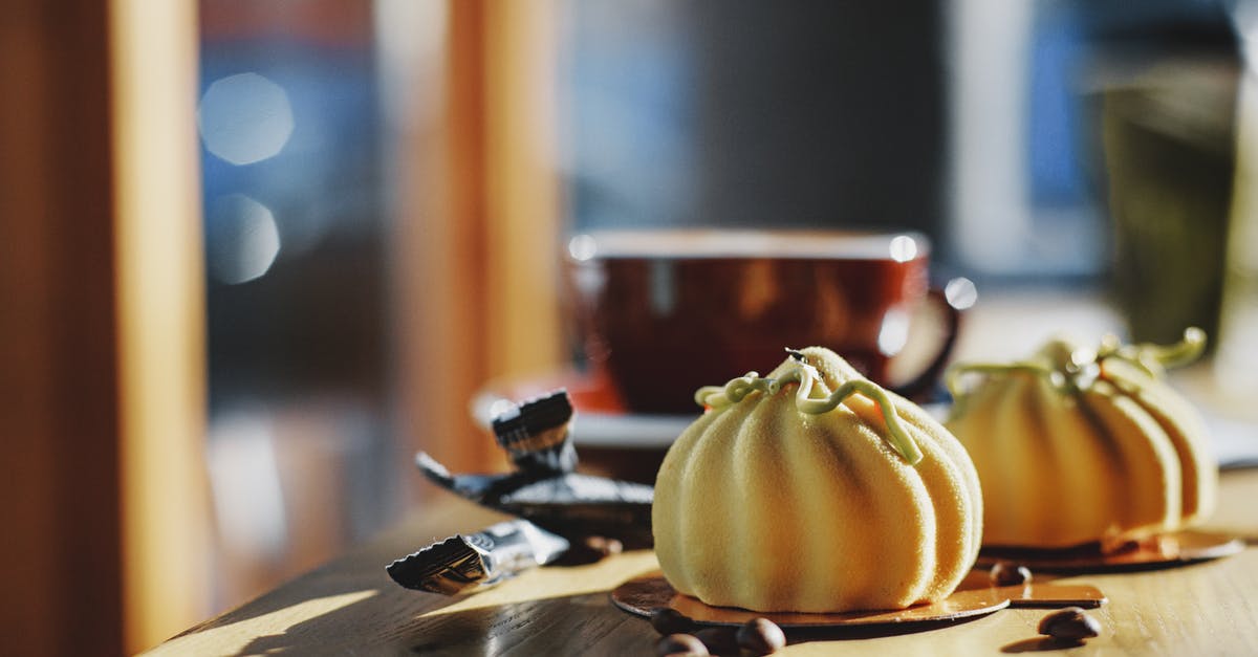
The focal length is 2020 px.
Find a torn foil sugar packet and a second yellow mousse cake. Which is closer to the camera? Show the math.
Torn foil sugar packet: at (551, 479), depth ≈ 52.9 cm
Second yellow mousse cake: at (816, 496), depth ≈ 42.8 cm
Comparison: 42.8 < 52.9
Answer: second yellow mousse cake
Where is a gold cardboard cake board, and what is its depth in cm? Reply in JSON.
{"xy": [936, 612], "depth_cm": 43.4}
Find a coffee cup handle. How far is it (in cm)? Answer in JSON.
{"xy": [945, 348], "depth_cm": 65.5}
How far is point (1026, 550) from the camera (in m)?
0.502
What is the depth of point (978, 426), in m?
0.503
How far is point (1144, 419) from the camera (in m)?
0.501
